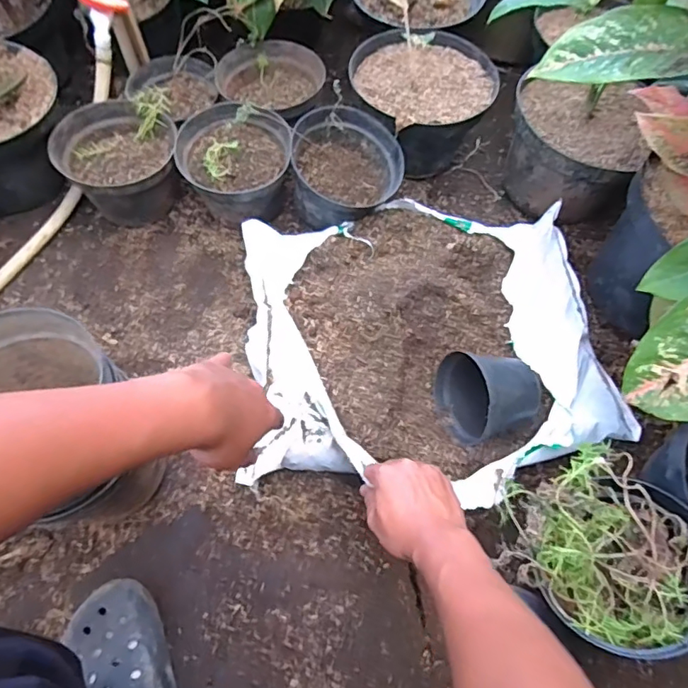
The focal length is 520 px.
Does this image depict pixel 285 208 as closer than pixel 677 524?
No

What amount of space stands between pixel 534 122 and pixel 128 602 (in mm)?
813

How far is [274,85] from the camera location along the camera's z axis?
0.878 meters

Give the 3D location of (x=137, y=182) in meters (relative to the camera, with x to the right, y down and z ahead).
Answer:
(-0.293, -0.229, 0.745)

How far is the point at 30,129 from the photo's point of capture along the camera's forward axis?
2.385 feet

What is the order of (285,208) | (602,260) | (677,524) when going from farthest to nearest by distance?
(285,208) → (602,260) → (677,524)

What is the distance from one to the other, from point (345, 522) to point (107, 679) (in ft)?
0.961

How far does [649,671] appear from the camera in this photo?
60.2 centimetres

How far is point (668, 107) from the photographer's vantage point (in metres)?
0.546

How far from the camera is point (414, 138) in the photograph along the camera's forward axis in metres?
0.804

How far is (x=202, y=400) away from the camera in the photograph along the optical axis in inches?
14.23

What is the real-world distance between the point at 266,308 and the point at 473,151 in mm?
518

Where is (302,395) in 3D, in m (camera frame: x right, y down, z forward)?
(-0.050, 0.062, 0.635)

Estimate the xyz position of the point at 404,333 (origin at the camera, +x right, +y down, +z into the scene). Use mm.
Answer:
(80, -14, 689)

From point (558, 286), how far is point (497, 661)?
1.842ft

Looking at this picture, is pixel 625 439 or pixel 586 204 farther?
pixel 586 204

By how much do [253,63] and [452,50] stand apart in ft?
1.101

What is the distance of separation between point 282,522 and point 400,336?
278mm

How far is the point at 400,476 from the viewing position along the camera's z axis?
1.734ft

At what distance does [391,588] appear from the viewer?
0.623 metres

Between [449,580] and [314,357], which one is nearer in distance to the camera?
[449,580]

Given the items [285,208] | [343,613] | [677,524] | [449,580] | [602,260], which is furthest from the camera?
[285,208]

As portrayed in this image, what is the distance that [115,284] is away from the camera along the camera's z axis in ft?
2.571
